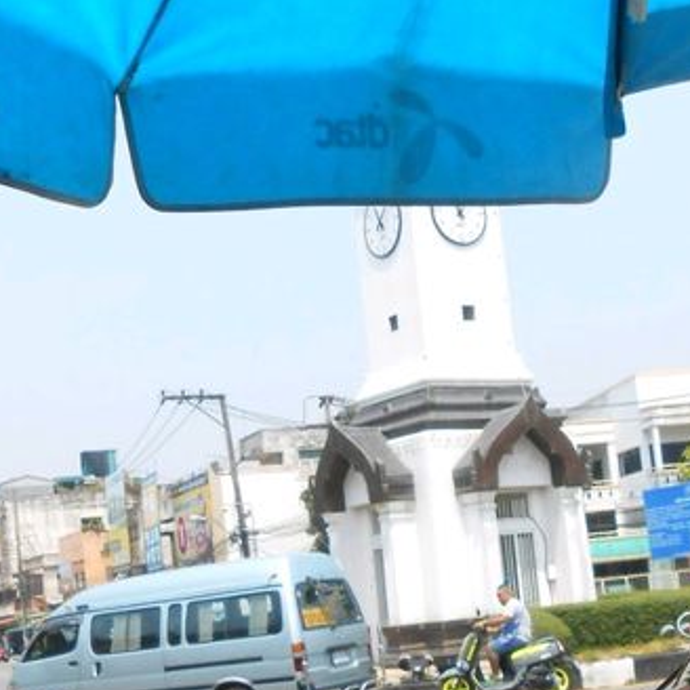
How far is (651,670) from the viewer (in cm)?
2024

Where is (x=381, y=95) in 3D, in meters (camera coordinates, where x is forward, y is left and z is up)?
(2.69, -0.07, 0.48)

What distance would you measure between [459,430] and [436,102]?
2427 cm

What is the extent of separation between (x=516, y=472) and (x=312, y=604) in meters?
10.7

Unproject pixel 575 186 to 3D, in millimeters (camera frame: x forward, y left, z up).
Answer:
(2800, -466, 321)

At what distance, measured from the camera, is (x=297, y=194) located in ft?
8.68

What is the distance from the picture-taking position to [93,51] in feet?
8.13

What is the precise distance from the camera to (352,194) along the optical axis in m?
2.68

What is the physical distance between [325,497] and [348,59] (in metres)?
26.1

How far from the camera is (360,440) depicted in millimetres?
27006

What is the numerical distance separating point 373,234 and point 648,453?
1120 inches

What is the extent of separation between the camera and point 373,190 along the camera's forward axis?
2708mm

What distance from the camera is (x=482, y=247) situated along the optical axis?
27300 mm

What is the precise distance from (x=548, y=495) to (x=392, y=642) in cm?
472

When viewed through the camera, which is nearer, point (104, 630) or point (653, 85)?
point (653, 85)

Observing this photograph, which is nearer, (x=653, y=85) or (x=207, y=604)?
(x=653, y=85)

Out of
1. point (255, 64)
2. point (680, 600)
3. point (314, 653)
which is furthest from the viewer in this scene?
point (680, 600)

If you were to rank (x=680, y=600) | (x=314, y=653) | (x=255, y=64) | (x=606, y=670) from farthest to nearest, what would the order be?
(x=680, y=600)
(x=606, y=670)
(x=314, y=653)
(x=255, y=64)

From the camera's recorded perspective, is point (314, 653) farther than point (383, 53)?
Yes

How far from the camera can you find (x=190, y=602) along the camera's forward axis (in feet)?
57.0

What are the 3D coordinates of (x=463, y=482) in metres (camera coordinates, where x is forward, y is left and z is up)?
(26.45, -2.29, -2.65)

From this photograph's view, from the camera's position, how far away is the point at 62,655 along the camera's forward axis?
18124 millimetres

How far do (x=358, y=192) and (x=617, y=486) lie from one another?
5188 centimetres
